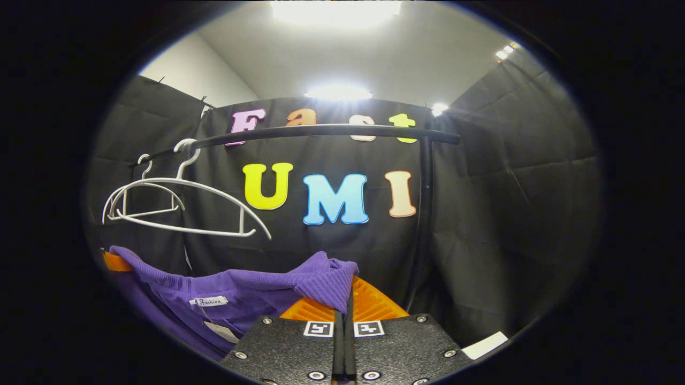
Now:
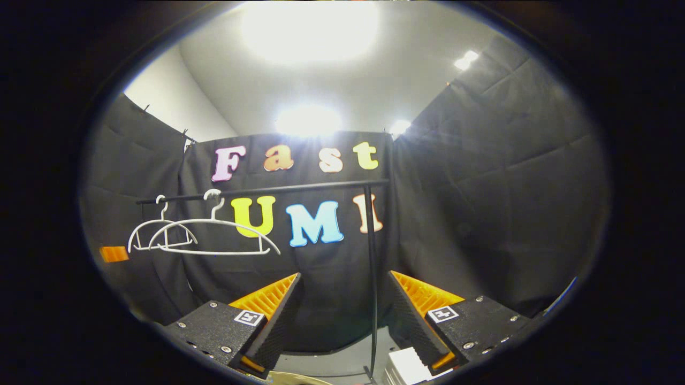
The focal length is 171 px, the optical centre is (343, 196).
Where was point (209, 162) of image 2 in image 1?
[225, 127]
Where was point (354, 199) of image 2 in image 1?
[386, 175]
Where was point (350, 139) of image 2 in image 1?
[386, 108]
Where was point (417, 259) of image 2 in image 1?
[450, 256]
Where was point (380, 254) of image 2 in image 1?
[407, 244]
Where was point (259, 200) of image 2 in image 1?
[274, 167]
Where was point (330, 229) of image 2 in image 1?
[353, 208]
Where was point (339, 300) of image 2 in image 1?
hidden
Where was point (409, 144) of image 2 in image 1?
[455, 121]
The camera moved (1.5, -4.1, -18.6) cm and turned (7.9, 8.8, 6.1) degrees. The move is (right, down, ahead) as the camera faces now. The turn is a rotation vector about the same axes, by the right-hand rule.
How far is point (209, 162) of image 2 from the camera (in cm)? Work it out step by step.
In image 1: (225, 127)
Lens distortion: too large to triangulate
Depth ≈ 103.7 cm
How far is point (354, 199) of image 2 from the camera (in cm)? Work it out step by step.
In image 1: (386, 175)
Lens distortion: small
With the camera's turn undone = (386, 175) rotated by (-7.9, -8.8, -6.1) degrees = (358, 196)
Shift in x = 358 − 354 = 4 px, too small to triangulate
Depth ≈ 117.8 cm
